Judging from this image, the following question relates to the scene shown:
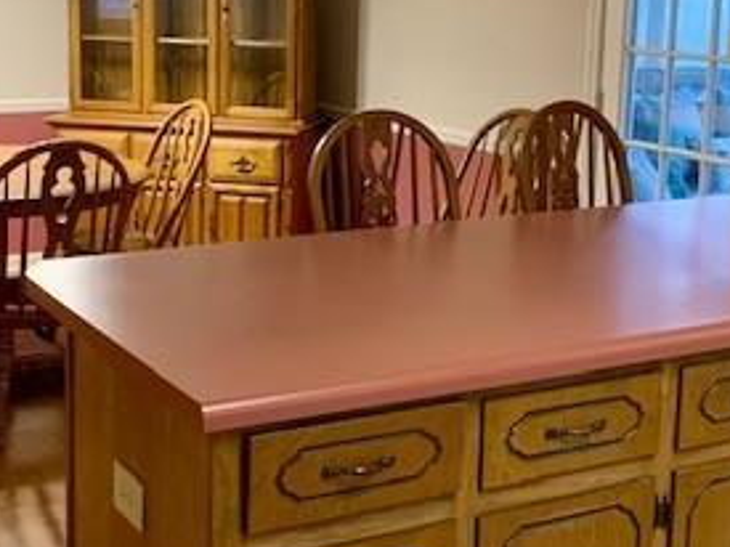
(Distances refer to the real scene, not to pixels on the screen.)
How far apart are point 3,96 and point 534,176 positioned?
2.98m

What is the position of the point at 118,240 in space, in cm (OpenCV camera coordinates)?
(-75, -10, 386)

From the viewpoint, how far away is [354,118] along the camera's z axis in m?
2.98

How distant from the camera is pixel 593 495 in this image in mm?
2025

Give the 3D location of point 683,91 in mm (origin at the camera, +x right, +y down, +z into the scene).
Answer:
(961, -553, 3911)

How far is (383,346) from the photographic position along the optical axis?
188cm

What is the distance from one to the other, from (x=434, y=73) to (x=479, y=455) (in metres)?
3.21

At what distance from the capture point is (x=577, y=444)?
1980mm

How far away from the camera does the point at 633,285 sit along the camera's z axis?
231 centimetres

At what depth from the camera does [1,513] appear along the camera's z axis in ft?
10.7

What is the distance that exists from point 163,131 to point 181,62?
122 cm

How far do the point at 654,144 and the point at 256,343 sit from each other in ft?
8.13

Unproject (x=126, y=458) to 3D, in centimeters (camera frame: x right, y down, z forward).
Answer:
(-35, 27, 189)

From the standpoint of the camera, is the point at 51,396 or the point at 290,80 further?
the point at 290,80

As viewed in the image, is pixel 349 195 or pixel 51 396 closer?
pixel 349 195

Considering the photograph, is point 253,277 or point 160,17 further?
point 160,17

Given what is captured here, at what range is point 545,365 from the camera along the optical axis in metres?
1.88

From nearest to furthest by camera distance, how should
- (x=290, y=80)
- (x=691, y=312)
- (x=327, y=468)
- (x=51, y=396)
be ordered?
(x=327, y=468), (x=691, y=312), (x=51, y=396), (x=290, y=80)

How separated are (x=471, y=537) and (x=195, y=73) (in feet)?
12.7

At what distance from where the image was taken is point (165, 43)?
5.42m

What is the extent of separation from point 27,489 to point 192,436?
188cm

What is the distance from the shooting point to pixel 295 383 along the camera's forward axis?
170cm

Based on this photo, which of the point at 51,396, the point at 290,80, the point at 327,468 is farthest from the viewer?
the point at 290,80
